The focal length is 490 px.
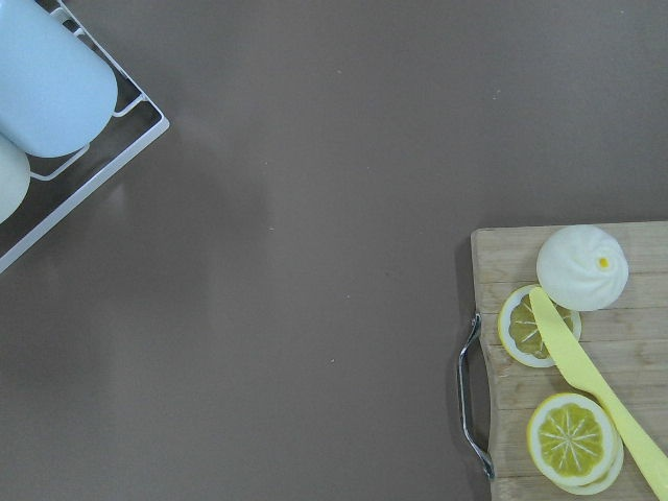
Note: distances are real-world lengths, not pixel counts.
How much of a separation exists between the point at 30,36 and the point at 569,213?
37.1 centimetres

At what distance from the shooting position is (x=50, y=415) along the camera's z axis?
0.355m

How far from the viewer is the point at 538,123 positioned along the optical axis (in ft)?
1.267

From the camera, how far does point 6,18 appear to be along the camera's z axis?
238 millimetres

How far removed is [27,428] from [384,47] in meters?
0.400

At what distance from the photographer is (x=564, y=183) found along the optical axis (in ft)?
1.245

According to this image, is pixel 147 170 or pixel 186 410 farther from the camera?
pixel 147 170

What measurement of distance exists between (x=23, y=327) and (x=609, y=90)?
49.3 cm

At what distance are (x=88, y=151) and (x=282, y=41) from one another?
7.01 inches

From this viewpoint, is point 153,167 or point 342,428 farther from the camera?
point 153,167

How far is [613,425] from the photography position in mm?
326

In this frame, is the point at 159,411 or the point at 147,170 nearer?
the point at 159,411

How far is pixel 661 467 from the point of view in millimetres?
326

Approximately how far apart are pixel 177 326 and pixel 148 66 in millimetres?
211

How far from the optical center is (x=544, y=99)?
38.9 centimetres

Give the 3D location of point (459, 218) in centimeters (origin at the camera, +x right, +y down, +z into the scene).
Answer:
(9.7, -2.7, 37.6)

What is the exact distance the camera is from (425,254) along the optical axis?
37.2 cm

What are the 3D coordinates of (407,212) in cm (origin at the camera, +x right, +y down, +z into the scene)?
(5.7, -3.2, 37.6)

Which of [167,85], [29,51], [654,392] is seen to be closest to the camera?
[29,51]

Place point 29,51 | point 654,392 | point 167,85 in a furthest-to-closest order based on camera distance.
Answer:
point 167,85
point 654,392
point 29,51

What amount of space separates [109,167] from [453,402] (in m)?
0.316

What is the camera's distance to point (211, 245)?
1.223 feet

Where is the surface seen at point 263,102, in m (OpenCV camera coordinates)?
(-0.057, -0.121, 0.389)
